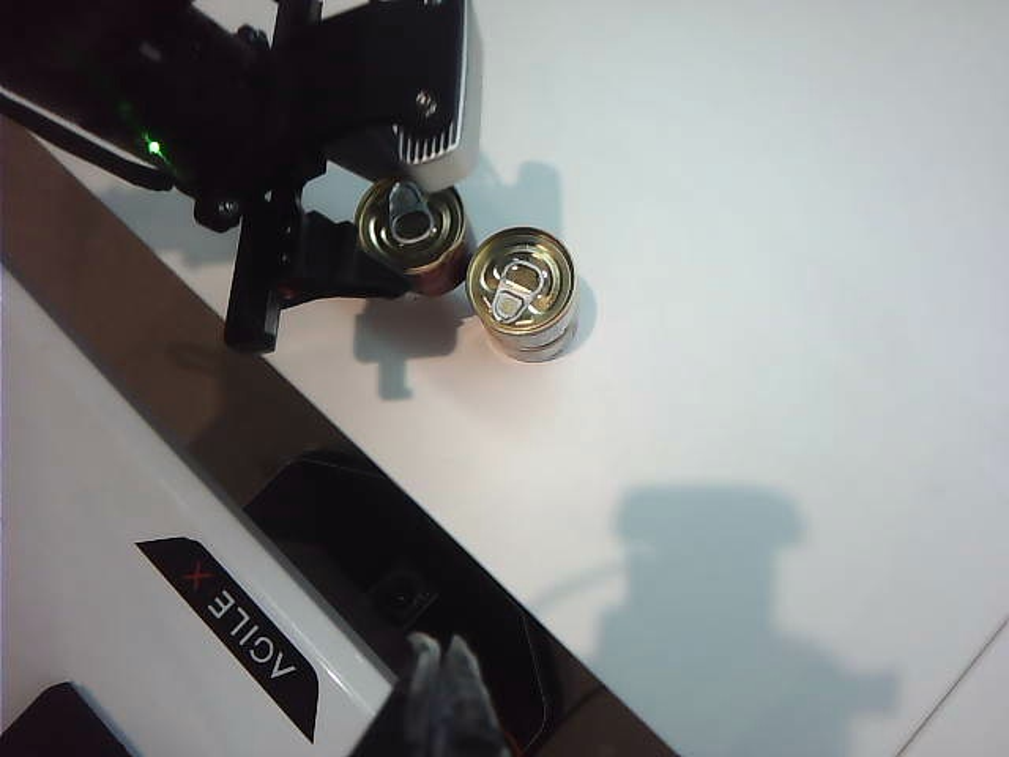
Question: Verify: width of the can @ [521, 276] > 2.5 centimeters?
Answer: Yes

